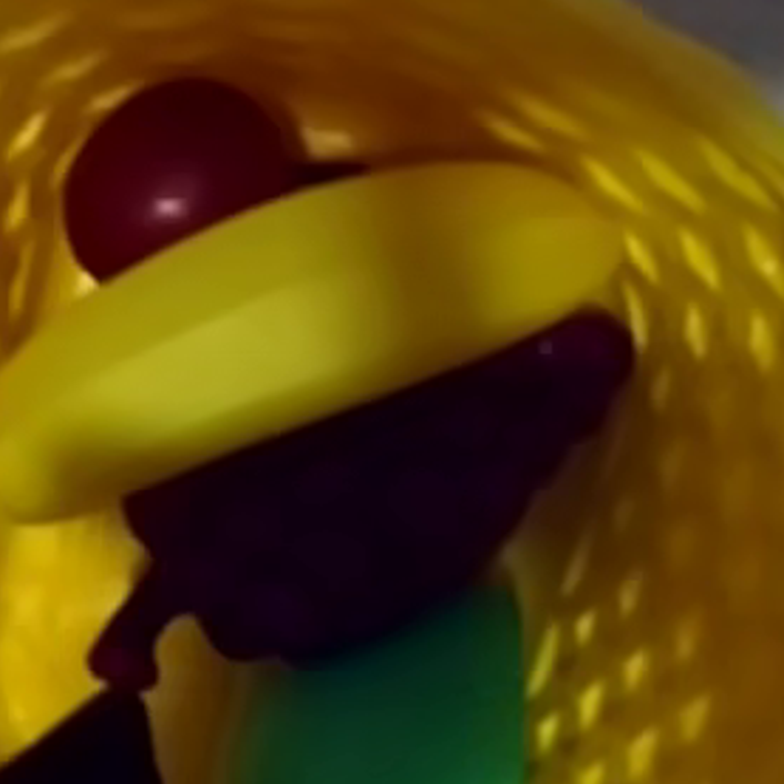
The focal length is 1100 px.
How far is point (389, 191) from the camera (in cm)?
18.5
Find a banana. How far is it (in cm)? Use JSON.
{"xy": [309, 315], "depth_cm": 17.7}
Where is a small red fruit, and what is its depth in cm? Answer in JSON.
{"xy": [179, 168], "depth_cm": 18.5}
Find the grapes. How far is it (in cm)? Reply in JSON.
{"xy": [360, 513], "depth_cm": 20.0}
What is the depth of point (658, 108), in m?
0.161
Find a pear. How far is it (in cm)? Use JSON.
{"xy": [389, 757], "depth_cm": 21.5}
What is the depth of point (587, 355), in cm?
22.2
